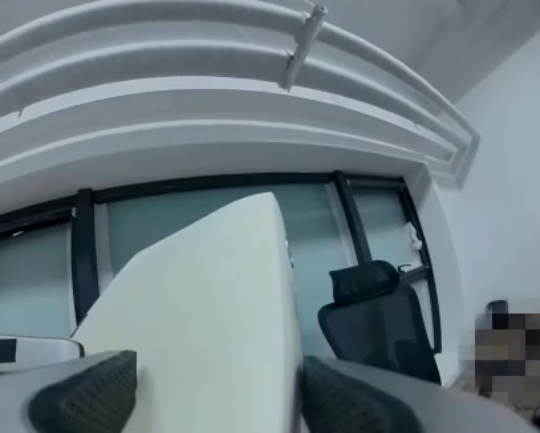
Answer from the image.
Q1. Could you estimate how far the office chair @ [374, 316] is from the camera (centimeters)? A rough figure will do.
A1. 79 centimeters

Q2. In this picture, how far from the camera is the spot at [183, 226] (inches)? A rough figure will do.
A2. 42 inches

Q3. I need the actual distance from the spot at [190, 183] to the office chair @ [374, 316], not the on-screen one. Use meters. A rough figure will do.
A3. 1.16 meters

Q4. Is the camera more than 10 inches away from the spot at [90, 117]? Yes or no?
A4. yes

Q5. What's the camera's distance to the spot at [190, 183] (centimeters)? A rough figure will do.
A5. 111 centimeters

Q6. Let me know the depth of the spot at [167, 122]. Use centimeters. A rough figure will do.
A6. 89 centimeters

